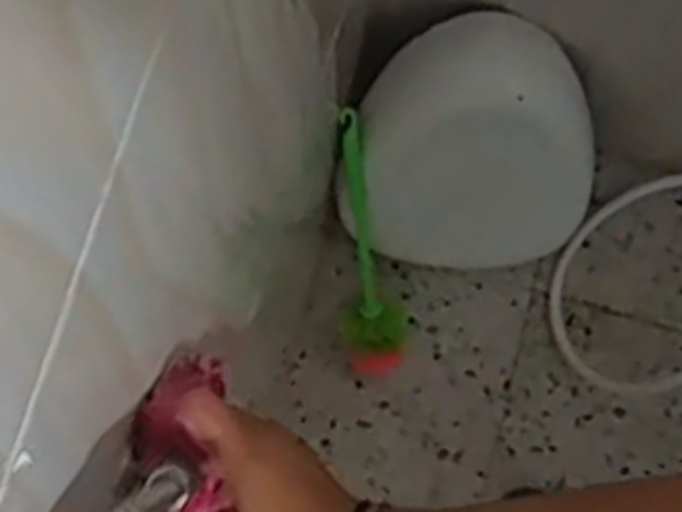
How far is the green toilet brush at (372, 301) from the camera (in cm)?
130.1
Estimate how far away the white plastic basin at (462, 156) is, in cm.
126.4
